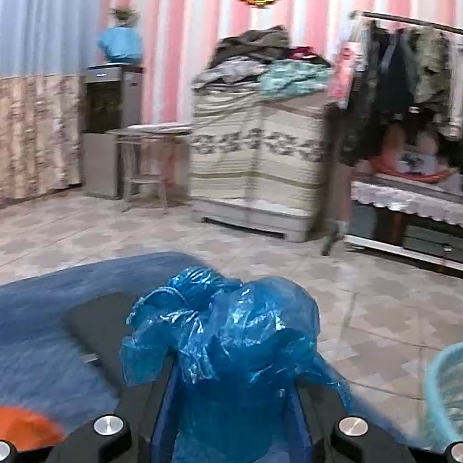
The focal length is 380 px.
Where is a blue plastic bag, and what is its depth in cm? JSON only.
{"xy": [244, 342], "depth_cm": 9.8}
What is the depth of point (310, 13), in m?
2.02
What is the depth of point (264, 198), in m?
2.10
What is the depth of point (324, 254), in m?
1.99
